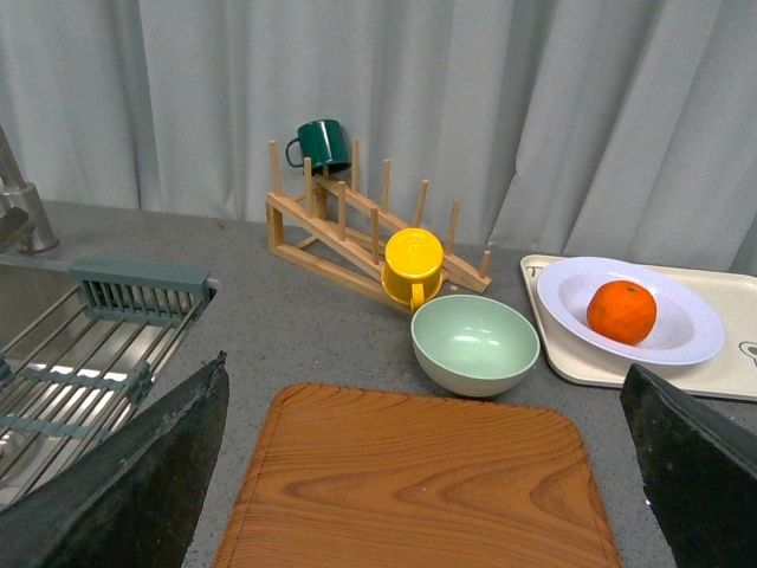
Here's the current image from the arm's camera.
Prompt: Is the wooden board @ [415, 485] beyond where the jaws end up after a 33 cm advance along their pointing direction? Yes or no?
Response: No.

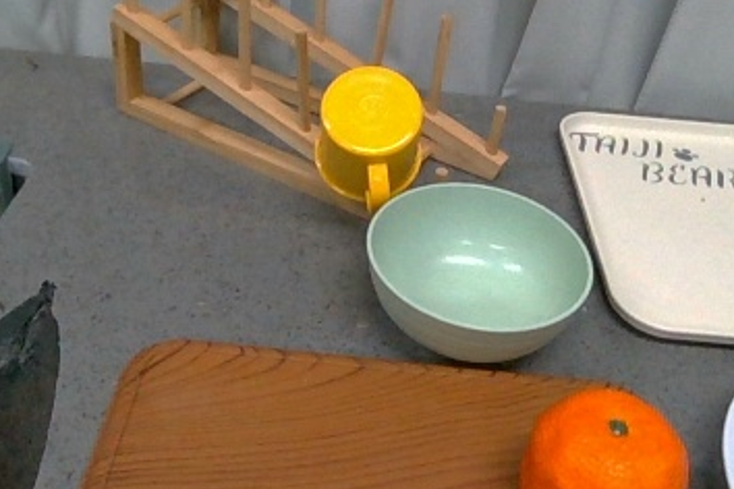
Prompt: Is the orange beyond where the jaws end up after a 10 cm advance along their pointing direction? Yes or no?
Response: Yes.

